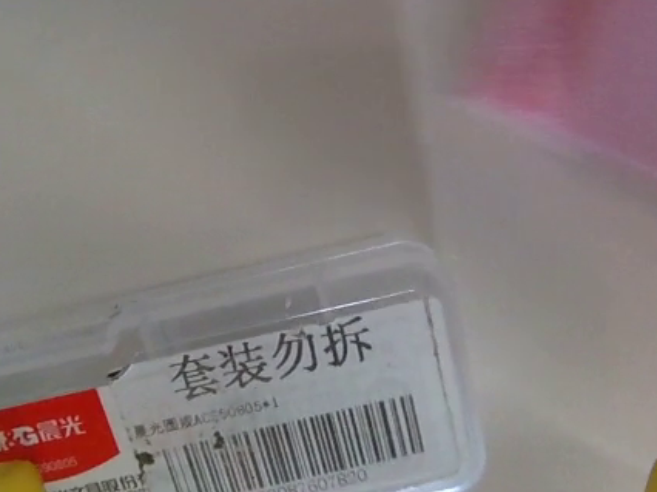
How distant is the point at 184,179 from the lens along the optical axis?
10.2cm

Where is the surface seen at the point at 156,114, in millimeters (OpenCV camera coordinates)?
(-28, -21, 100)

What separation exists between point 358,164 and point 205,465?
61mm

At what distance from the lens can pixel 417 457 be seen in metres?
0.11

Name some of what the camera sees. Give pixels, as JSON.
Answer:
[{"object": "clear barcoded case", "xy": [227, 421]}]

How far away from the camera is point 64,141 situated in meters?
0.10

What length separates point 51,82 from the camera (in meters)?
0.10

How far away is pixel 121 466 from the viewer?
0.11 meters

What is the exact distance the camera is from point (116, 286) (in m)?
0.11

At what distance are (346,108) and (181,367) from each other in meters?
0.05

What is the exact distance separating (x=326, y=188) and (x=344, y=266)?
0.01 meters

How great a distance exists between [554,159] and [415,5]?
0.04m

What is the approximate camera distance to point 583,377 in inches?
4.40

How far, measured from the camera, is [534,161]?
0.10 metres

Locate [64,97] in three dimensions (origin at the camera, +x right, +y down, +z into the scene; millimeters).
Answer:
(-43, -24, 99)
